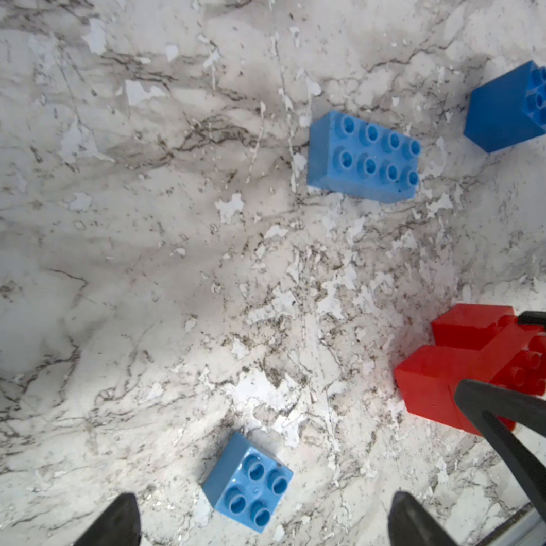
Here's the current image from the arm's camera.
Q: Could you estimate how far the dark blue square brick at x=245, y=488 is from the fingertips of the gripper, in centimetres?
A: It measures 8.2cm.
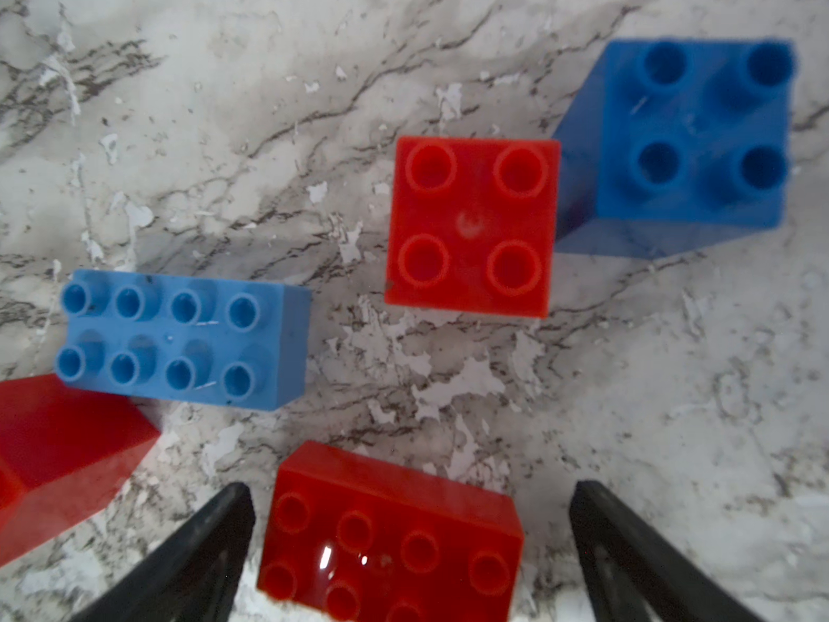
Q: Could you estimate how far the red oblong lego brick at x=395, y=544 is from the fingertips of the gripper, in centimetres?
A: It measures 1.1cm.
